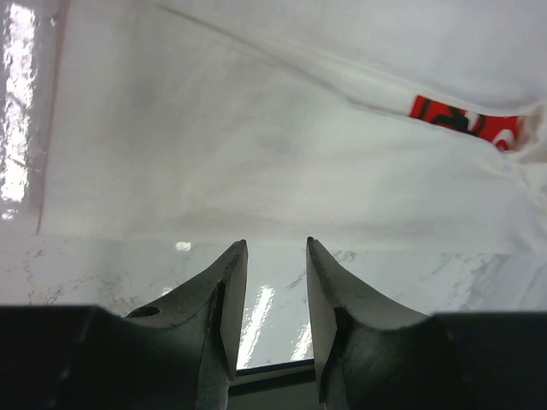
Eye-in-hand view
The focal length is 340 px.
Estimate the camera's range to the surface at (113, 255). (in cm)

20.6 centimetres from the camera.

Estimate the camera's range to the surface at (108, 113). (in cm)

17.1 centimetres from the camera.

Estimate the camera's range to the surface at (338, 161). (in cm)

24.8 centimetres from the camera.

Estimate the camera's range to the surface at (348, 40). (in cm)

21.0 centimetres from the camera.

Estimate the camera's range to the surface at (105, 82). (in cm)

16.4 centimetres from the camera.

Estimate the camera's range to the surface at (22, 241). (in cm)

18.0 centimetres from the camera.

